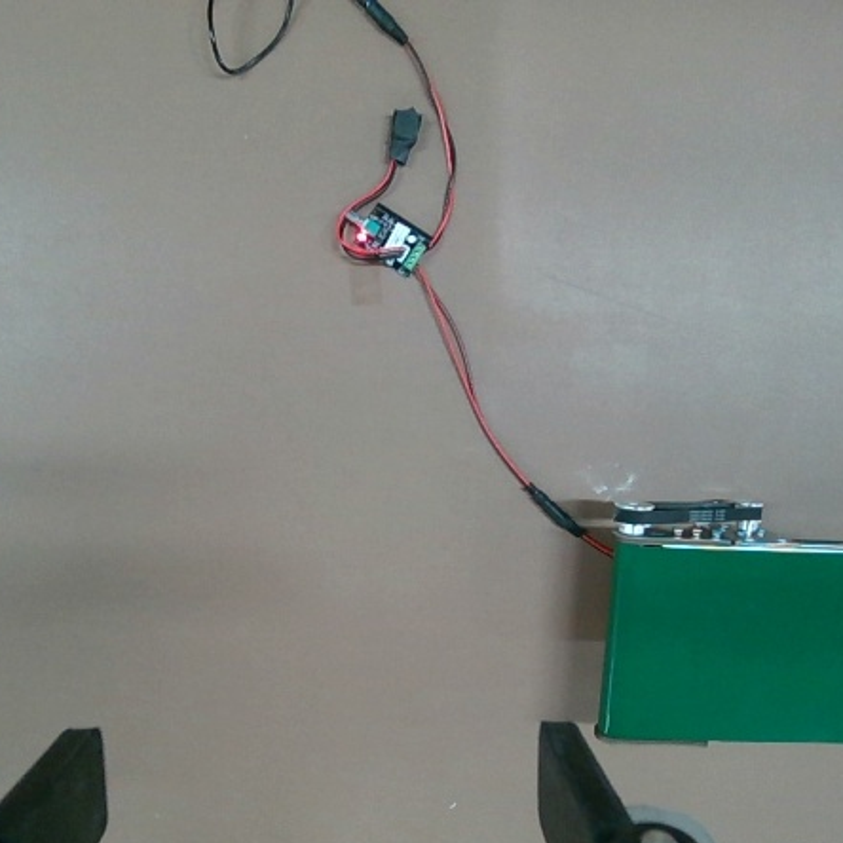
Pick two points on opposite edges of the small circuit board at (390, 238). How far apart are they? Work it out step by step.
Real size ~ 4.8 cm
Opposite edges: (365, 222), (419, 257)
Size in the image = sqrt((419 - 365)**2 + (257 - 222)**2) = 64 px
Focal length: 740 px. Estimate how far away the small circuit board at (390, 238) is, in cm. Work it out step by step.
Depth = focal length * real size / size in the image = 740 * 4.8 / 64 = 55.5 cm
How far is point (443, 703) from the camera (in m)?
0.61
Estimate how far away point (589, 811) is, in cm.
11.6
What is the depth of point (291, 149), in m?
0.55
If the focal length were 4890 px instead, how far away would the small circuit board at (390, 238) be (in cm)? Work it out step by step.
Depth = focal length * real size / size in the image = 4890 * 4.8 / 64 = 366.8 cm
